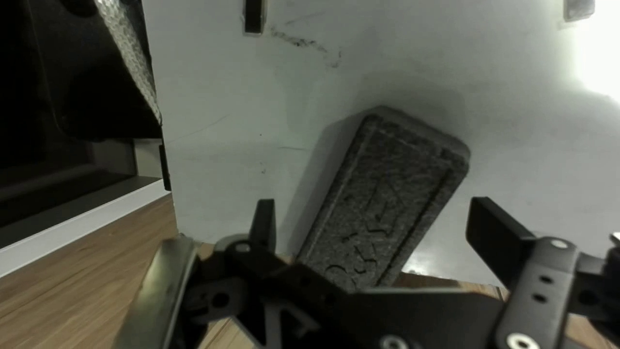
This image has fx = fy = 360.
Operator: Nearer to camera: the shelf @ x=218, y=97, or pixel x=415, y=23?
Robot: pixel x=415, y=23
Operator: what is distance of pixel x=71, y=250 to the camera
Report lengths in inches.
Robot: ~32.0 inches
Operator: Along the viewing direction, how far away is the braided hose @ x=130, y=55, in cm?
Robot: ~23.3 centimetres
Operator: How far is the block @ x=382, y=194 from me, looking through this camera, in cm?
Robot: ~16.8 centimetres
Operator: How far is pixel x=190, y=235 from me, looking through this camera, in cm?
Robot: ~24.7 centimetres
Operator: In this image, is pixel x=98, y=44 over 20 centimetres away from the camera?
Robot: yep
